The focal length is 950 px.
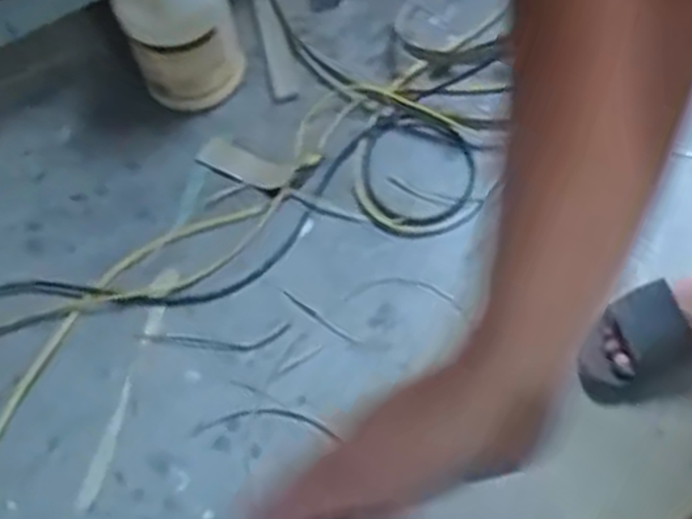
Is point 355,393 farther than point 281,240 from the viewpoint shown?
No

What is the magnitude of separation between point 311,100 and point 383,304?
392 millimetres

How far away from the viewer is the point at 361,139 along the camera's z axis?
1.342 meters

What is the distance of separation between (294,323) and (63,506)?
0.335 meters

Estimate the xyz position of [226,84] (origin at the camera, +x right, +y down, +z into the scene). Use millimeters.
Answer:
(-180, -264, 1419)

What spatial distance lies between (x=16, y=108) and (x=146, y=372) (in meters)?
0.485

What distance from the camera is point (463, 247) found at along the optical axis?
121.6cm

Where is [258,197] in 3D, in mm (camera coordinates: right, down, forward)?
(-121, -88, 1319)

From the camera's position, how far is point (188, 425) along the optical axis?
3.761 ft

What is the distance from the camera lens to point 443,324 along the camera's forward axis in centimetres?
117.4

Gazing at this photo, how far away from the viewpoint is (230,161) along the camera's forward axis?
53.75 inches

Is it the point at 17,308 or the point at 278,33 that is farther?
the point at 278,33

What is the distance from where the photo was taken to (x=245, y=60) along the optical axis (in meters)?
1.442

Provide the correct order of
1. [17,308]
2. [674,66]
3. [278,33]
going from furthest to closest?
[278,33] > [17,308] > [674,66]

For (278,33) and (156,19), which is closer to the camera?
(156,19)

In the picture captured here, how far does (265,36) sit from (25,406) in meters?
0.668

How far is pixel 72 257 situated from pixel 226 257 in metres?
0.218

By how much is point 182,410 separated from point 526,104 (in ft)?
2.755

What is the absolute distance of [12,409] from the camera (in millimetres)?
1177

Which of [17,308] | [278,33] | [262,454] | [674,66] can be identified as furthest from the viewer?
[278,33]

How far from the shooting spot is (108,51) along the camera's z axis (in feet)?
4.736

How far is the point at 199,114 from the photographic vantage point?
4.675 ft

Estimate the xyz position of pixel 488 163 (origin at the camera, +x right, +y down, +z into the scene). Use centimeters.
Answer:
(19.3, -13.2, 128.4)
